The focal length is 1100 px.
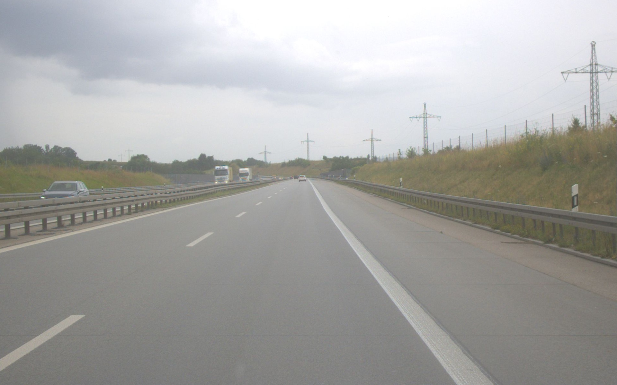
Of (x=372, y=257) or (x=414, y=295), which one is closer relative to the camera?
(x=414, y=295)

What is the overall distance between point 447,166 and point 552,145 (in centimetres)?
2923

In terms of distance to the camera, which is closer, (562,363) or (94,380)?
(94,380)

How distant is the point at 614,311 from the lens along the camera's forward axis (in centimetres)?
1251

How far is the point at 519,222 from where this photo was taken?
30.5m

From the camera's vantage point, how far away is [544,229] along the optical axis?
25.7m

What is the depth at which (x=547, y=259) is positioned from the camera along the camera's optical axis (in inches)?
793

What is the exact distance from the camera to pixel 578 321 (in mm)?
11678

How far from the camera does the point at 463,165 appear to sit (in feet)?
211

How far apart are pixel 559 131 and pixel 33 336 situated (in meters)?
35.7

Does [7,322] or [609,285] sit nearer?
[7,322]

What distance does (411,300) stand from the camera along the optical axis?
13504 millimetres

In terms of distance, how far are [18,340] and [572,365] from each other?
4921 mm

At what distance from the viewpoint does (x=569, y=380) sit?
8.28m

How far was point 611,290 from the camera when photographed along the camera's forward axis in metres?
14.9

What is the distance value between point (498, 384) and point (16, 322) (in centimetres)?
548

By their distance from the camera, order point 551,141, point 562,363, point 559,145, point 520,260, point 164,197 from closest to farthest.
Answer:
point 562,363
point 520,260
point 559,145
point 551,141
point 164,197

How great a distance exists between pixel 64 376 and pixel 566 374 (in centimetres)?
388

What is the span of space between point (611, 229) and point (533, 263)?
1909mm

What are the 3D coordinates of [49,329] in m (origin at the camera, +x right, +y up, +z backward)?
(-2.54, -1.38, -10.86)

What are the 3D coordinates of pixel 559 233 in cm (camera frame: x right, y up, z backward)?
(594, -105, -2582)

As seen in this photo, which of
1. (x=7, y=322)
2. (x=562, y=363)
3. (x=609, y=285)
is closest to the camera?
(x=562, y=363)

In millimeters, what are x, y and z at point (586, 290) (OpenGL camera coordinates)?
(3710, -1341, -14605)
